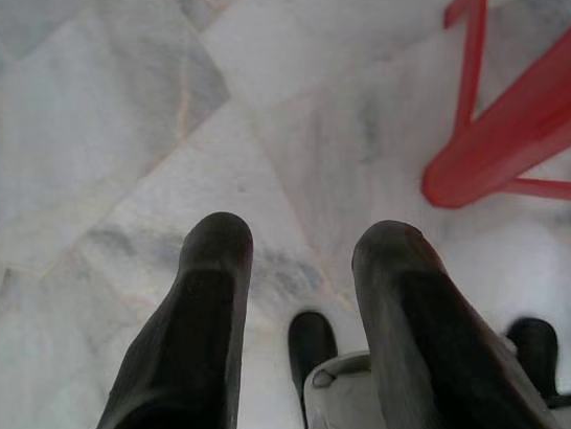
- Which is at less depth: the spot at pixel [555, 342] or the spot at pixel [530, 149]? Use a full sentence.
- For the spot at pixel [555, 342] versus the spot at pixel [530, 149], closer to the camera is the spot at pixel [530, 149].
- What distance is the spot at pixel [118, 270] from the camera at? Use a full sentence.
- The distance between the lens and the spot at pixel [118, 270] is 66.5 cm.
- Determine whether the spot at pixel [499, 157] or the spot at pixel [318, 280] is closer to the camera. Use a full sentence.
- Of the two, the spot at pixel [499, 157] and the spot at pixel [318, 280], the one nearest the camera is the spot at pixel [499, 157].
- how far between the spot at pixel [530, 149] and the spot at pixel [118, 270]
Reply in plain English.
- Straight-line distance, the spot at pixel [530, 149] to the spot at pixel [118, 270]: 58.2 cm.
- Let me know whether the spot at pixel [181, 208] is farther from the camera than 40 cm. True or false?
- True
- Estimate depth: the spot at pixel [383, 201]. Use a full sentence.
- The camera's distance to the spot at pixel [383, 201] comes out to 64.9 cm.
- Taking depth into account, what's the distance between the spot at pixel [318, 280] and the spot at pixel [499, 157]? Use a full sentence.
- The distance separating the spot at pixel [318, 280] and the spot at pixel [499, 157] is roughly 30.1 cm.
